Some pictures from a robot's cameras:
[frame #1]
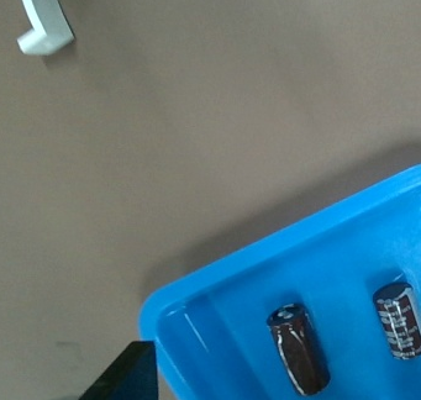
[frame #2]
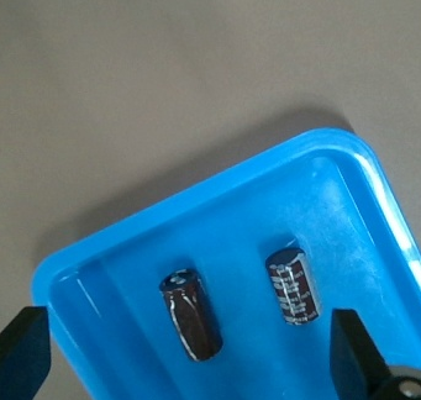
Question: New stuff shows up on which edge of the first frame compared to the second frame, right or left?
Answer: left

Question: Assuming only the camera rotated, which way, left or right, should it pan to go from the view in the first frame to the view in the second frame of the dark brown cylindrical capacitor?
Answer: right

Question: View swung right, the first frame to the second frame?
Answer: yes

